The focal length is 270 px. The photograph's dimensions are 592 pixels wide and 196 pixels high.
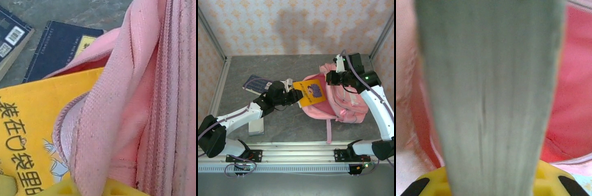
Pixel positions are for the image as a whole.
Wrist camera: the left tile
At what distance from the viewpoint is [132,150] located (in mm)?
108

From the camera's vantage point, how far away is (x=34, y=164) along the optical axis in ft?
0.75

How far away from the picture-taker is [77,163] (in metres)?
0.07

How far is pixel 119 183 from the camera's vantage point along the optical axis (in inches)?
3.40

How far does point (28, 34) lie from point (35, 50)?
3.4 cm

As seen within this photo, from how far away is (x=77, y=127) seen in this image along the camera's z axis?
7.8 cm

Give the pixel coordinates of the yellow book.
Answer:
(8, 126)

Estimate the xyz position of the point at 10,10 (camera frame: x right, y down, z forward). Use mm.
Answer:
(-180, -181, 555)

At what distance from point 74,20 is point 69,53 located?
0.227ft

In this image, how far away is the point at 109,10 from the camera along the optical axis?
0.46 m

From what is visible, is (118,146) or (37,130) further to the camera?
(37,130)

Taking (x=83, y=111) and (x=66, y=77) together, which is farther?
(x=66, y=77)

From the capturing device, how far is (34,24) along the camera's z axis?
52.3cm

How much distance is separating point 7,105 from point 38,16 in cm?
34.1

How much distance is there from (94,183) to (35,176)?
167 mm

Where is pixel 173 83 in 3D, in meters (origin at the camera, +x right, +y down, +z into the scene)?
(0.029, -0.006, 0.105)

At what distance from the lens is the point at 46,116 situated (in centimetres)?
22.6

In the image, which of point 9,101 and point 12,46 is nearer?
point 9,101
